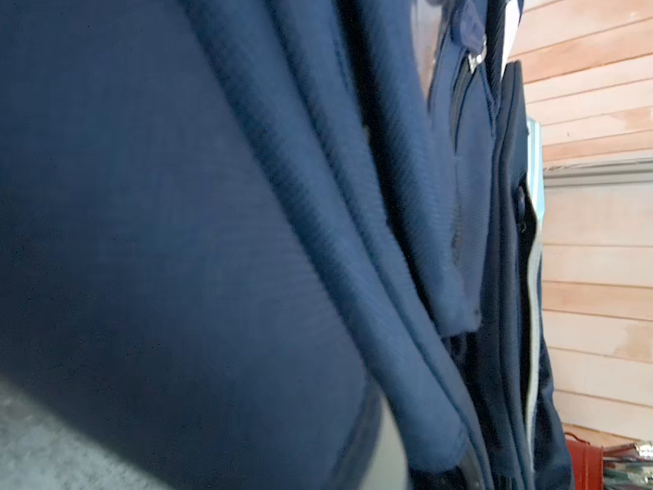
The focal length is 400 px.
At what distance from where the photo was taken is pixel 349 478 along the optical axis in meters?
0.069

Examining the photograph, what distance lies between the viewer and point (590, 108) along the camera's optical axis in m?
0.643

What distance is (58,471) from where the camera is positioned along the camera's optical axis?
0.416 ft

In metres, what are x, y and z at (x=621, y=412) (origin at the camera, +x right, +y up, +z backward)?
(0.506, -0.265, -0.685)

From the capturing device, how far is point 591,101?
24.87 inches

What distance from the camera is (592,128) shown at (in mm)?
690

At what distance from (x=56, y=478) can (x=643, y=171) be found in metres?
0.941

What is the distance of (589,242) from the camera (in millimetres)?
776

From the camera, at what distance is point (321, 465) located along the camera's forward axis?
0.068 metres

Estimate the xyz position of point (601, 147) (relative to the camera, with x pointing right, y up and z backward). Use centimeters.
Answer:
(52.9, 17.5, -73.0)

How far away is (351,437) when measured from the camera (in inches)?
2.87

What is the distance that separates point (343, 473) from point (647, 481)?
0.647m

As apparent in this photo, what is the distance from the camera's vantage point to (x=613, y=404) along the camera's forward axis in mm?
694

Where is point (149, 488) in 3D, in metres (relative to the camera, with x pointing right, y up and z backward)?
(-0.062, -0.079, -0.150)
